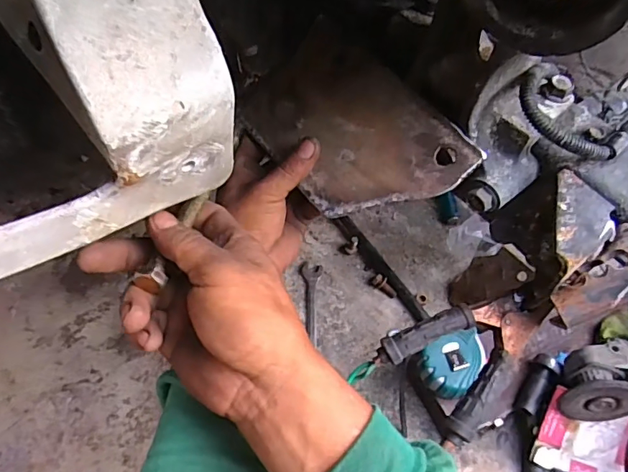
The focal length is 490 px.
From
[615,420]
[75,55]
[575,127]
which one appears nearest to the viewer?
[75,55]

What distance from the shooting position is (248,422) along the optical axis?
10.29 inches

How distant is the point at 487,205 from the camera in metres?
0.362

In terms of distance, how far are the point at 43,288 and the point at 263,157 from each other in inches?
22.30

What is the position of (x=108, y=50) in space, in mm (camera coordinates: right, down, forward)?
(-80, -72, 193)

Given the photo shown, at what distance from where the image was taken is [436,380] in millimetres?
625

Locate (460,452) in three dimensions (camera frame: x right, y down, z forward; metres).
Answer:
(0.200, 0.295, 0.673)

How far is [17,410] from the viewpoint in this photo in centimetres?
70.2

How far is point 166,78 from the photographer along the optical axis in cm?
20.0

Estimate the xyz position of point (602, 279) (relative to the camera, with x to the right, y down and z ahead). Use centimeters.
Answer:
(19.3, 2.9, 33.0)

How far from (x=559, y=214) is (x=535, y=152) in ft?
0.195

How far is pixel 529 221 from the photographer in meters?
0.417

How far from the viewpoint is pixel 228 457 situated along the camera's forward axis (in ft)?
1.012

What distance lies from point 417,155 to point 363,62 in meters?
0.100

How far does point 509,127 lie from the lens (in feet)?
1.211

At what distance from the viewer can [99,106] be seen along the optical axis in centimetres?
19.2

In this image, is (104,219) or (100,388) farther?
(100,388)

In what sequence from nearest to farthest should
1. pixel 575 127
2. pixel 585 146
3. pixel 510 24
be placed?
pixel 510 24 < pixel 585 146 < pixel 575 127

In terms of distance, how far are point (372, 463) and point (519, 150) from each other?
9.89 inches

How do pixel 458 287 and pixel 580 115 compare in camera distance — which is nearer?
pixel 580 115

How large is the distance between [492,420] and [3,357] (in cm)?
71.1

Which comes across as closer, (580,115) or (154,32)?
(154,32)

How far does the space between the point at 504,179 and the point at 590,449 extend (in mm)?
468
